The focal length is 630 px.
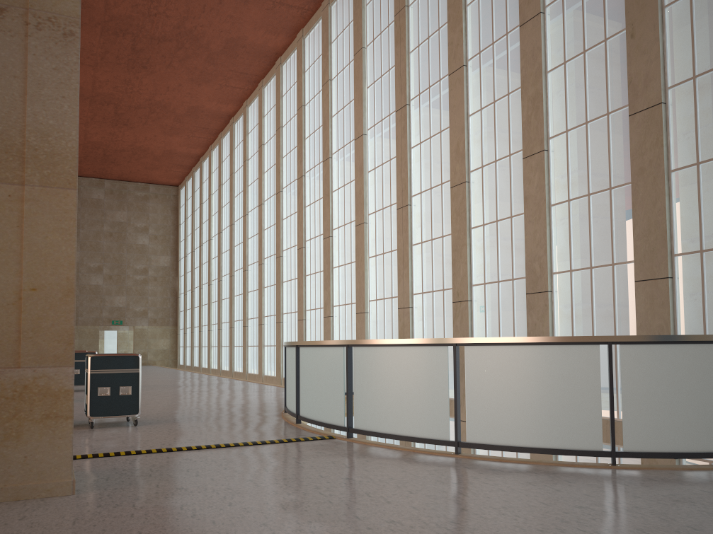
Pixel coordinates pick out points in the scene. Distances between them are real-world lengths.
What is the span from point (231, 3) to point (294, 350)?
21.5 meters

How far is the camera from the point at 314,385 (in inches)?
481

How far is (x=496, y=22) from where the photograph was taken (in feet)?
58.8

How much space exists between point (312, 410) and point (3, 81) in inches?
303

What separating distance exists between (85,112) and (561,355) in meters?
41.5

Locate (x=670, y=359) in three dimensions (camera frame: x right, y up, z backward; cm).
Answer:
(420, -124, -831)

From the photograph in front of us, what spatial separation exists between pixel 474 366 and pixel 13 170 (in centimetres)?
652

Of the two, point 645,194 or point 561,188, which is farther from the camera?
point 561,188

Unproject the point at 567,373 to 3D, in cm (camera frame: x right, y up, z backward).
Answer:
(293, -148, -860)

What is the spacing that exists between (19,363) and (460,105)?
1508 cm

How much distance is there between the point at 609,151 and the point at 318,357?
25.8 feet

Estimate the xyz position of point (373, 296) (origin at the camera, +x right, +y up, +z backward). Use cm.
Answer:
(65, -114, -2382)

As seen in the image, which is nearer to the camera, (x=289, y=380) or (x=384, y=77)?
(x=289, y=380)

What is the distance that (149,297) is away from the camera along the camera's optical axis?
59.4 metres

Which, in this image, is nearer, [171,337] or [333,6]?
[333,6]

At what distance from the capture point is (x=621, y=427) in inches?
514

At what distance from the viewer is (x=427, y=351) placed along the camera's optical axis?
384 inches

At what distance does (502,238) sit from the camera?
17.1 meters

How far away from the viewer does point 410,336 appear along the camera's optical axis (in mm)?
20965

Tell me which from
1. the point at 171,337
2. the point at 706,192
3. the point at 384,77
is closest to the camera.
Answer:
the point at 706,192

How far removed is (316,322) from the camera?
2881 cm

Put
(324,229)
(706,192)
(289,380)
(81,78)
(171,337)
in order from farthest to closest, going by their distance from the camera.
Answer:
(171,337) > (81,78) > (324,229) > (289,380) > (706,192)

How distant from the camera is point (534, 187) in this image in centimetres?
1590
